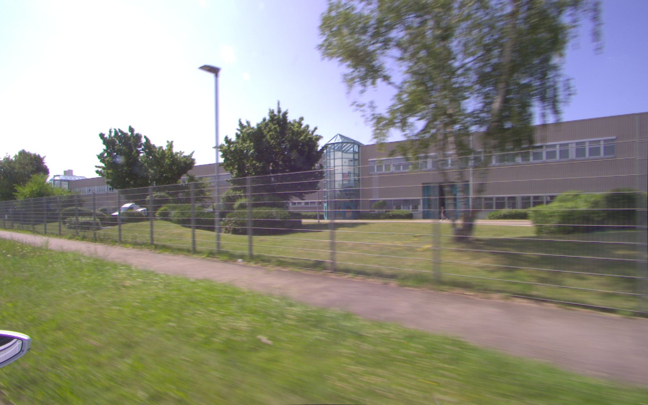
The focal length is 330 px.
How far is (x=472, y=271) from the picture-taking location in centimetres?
598

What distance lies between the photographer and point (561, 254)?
248 inches

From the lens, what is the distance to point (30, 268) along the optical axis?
24.4 feet

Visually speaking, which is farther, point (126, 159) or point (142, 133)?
point (142, 133)

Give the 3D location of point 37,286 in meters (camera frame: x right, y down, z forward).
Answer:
(-5.06, 1.31, 5.84)

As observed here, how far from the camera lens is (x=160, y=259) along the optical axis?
931 cm

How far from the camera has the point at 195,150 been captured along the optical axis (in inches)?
1237

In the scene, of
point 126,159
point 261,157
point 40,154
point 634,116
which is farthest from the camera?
point 40,154

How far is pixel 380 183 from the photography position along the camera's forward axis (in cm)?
4652

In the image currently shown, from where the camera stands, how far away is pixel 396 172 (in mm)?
45346

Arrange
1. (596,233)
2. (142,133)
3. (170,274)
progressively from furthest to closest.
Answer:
(142,133), (596,233), (170,274)

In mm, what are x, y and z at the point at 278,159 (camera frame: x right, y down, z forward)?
(-3706, -3819, 26823)

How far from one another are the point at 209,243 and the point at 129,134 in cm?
2371

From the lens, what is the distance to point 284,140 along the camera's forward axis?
2557 cm

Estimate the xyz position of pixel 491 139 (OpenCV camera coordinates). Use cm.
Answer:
(376, -149, 745)

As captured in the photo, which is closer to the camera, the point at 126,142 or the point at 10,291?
the point at 10,291

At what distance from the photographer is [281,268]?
7475 mm

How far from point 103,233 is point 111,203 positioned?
3304 mm

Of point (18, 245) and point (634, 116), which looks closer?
point (18, 245)

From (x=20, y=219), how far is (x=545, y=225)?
96.7 feet

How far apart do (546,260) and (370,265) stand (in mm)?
3271

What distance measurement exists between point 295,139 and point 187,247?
47.7 ft

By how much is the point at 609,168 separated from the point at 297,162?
107 ft
